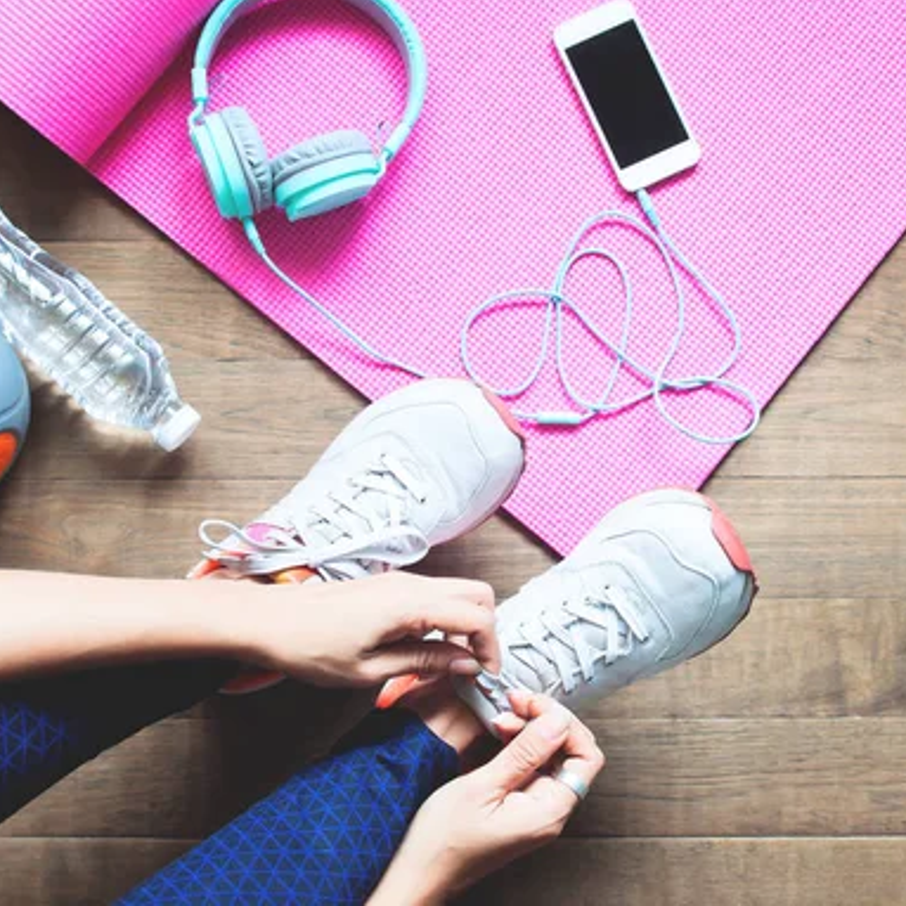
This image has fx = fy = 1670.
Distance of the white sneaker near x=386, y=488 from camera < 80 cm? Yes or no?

No

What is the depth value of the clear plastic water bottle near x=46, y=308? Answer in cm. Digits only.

107.5

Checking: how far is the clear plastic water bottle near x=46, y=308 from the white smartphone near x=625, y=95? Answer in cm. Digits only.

39.9

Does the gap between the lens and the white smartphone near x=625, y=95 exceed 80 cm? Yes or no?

Yes

